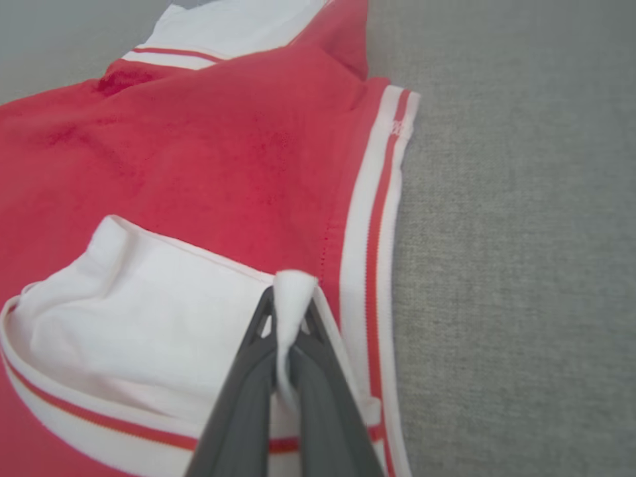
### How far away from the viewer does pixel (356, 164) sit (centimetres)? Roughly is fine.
12 centimetres

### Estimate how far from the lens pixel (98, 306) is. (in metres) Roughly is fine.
0.11 metres

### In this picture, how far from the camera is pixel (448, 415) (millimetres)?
90 millimetres

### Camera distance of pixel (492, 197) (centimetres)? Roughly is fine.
12 centimetres

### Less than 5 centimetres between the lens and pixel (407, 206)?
no

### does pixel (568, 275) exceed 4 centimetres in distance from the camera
yes

